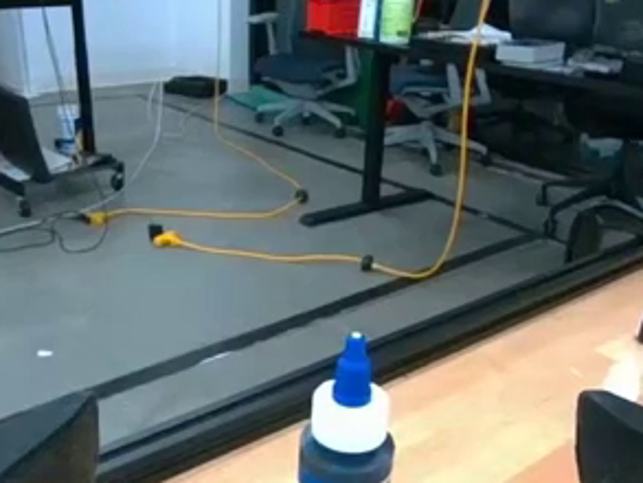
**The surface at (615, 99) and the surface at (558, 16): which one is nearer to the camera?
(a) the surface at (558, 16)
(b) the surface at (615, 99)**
(b) the surface at (615, 99)

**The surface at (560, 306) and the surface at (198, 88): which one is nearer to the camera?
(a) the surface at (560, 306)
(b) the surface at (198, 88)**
(a) the surface at (560, 306)

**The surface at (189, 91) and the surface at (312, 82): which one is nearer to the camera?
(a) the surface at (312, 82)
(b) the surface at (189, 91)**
(a) the surface at (312, 82)

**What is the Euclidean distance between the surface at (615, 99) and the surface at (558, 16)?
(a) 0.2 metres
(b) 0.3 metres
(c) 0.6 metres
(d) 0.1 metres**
(c) 0.6 metres

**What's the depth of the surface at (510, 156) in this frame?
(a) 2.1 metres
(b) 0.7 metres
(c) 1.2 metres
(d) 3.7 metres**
(d) 3.7 metres

